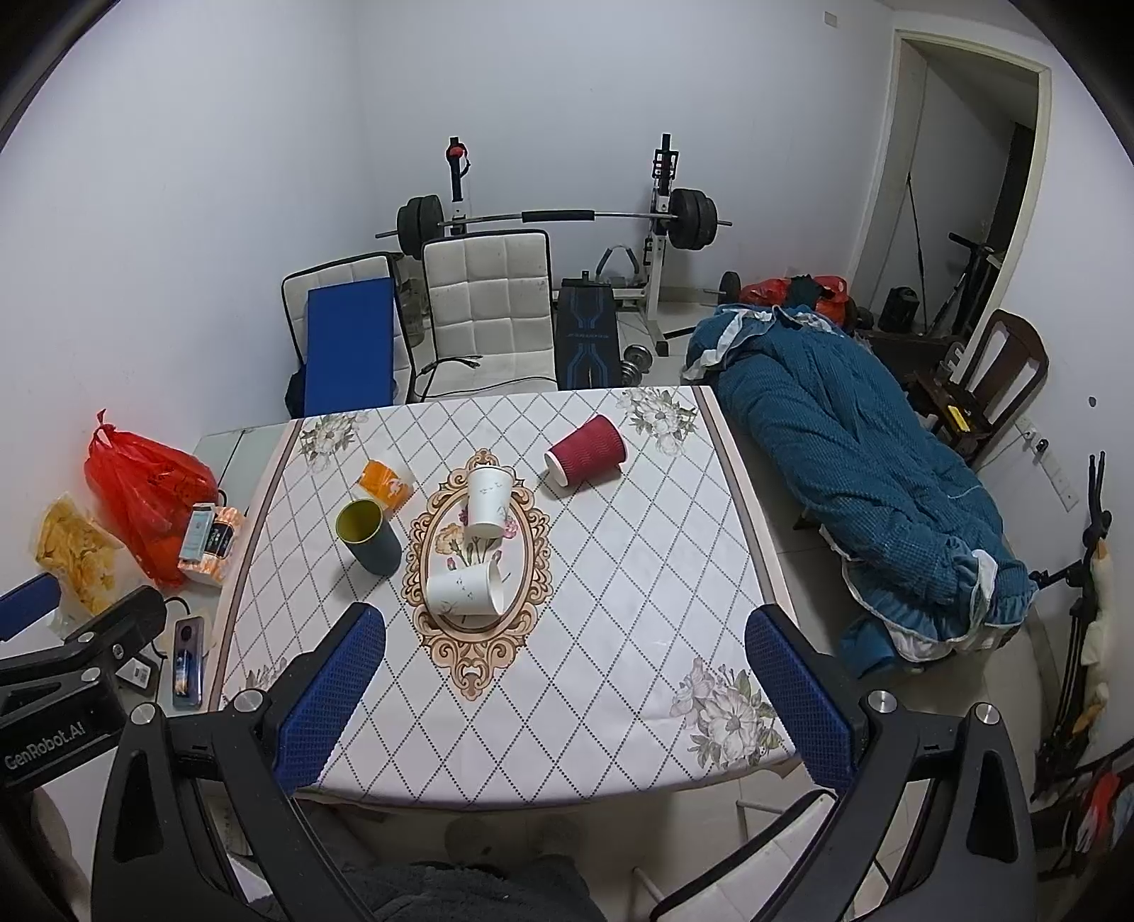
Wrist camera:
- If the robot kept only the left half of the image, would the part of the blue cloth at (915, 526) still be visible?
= no
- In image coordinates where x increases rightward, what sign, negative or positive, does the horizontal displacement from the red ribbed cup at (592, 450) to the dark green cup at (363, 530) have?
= negative
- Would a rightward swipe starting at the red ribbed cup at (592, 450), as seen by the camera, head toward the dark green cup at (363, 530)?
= no
